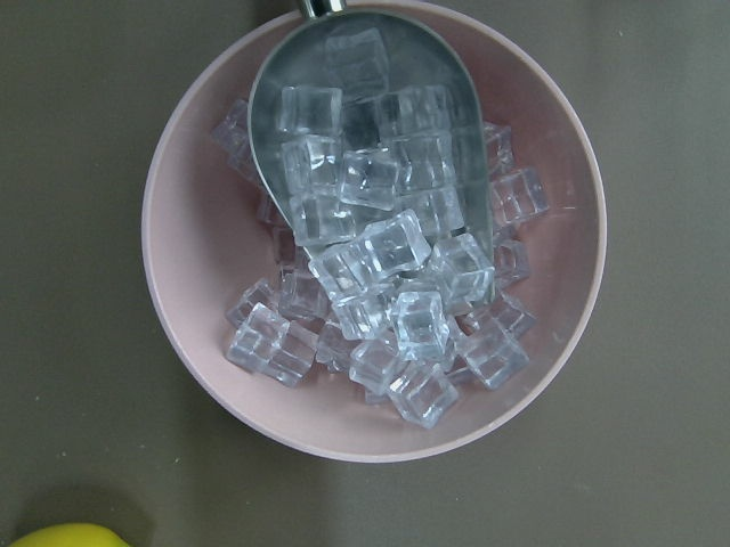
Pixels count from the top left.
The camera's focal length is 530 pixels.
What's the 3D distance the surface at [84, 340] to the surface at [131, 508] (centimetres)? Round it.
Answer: 11
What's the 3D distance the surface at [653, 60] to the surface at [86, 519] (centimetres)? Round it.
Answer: 45
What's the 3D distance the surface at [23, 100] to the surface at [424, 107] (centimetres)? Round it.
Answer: 26
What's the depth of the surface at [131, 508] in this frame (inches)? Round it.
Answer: 13
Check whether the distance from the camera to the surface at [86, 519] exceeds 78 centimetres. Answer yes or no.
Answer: no
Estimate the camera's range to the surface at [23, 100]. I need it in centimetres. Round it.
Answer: 33
